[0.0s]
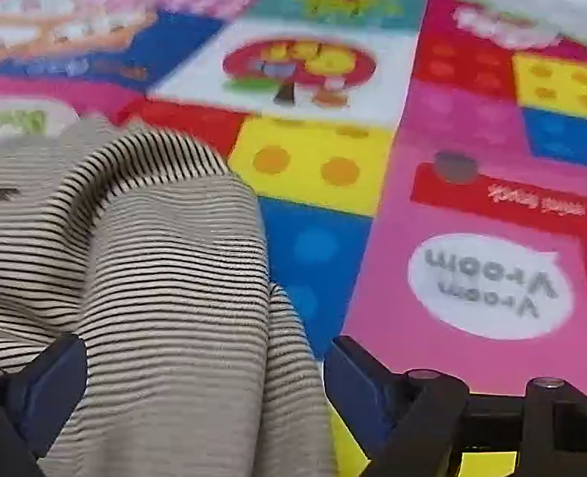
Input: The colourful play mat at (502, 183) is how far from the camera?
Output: Close to 13.1 in.
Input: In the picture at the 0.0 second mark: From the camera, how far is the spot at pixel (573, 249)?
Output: Depth: 11.8 in.
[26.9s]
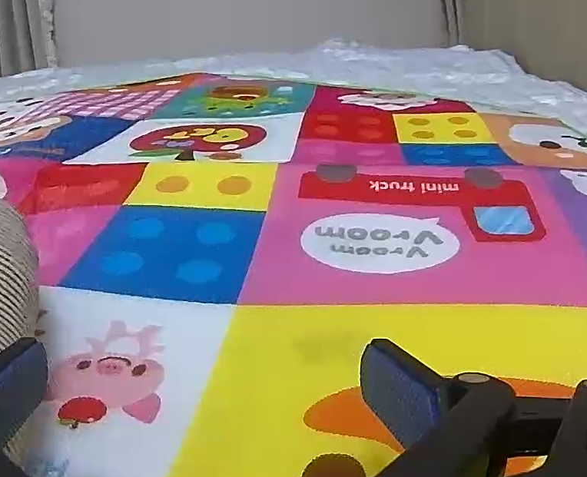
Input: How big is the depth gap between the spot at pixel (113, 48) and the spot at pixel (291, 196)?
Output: Just about 66.3 in.
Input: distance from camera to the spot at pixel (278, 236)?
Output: Estimated at 13.0 in.
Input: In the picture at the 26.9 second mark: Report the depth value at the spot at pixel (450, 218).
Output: Close to 13.6 in.
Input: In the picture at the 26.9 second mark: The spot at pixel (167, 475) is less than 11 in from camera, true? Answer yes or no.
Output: yes
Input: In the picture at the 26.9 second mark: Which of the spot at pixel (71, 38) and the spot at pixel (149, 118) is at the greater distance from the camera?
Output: That would be the spot at pixel (71, 38).
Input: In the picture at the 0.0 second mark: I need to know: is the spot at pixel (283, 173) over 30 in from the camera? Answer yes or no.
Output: no
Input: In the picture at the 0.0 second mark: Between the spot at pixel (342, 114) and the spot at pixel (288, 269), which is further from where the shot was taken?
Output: My answer is the spot at pixel (342, 114).
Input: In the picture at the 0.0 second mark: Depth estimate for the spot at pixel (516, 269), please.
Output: The depth is 11.4 in.
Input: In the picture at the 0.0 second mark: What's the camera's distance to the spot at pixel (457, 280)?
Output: It's roughly 11.3 in from the lens.
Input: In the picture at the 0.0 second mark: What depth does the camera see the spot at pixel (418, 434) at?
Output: It's roughly 3.1 in from the lens.
